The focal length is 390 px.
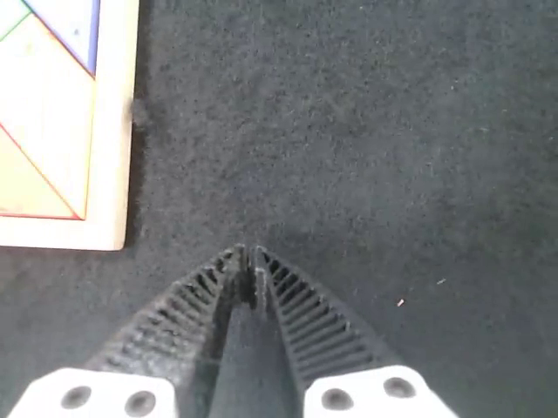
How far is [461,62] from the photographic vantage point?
137mm

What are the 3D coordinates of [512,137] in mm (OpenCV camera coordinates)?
(80, -22, 134)

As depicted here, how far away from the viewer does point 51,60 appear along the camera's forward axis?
5.78 inches

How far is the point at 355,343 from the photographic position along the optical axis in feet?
0.284

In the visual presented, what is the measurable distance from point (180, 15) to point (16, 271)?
111 mm

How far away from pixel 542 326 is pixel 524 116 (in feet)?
0.229

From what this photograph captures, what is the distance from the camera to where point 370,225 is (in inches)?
5.32

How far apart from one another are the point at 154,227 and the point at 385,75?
98 millimetres

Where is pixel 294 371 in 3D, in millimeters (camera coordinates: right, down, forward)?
(4, 34, 81)

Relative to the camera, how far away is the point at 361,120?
5.44 inches

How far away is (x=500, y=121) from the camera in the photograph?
13.4 cm

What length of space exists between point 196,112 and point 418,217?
8.6 centimetres

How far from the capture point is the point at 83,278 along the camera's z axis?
142mm

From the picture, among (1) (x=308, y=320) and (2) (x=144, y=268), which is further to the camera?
(2) (x=144, y=268)

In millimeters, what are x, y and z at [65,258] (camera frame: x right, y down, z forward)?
(-75, 20, 143)

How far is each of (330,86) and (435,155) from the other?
43 mm

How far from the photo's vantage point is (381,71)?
0.456 feet

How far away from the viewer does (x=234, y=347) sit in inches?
5.49

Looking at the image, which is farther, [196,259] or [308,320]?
[196,259]

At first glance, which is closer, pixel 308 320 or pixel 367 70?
pixel 308 320
